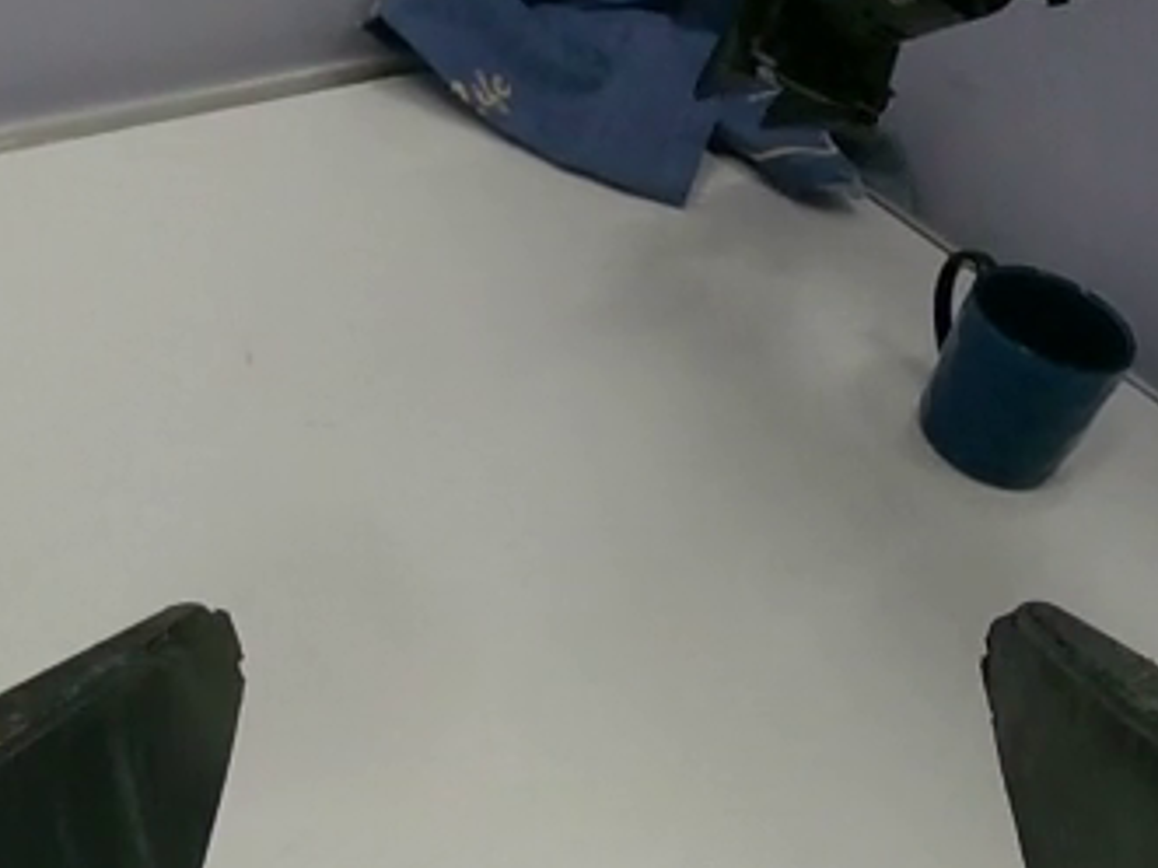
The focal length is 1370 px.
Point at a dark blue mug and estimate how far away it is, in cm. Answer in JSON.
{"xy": [1030, 372], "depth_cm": 67.2}
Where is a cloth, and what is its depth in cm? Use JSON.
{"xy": [572, 26], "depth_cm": 88.8}
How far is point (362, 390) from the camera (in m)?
0.628
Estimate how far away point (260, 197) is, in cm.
71.8
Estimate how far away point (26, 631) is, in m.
0.478
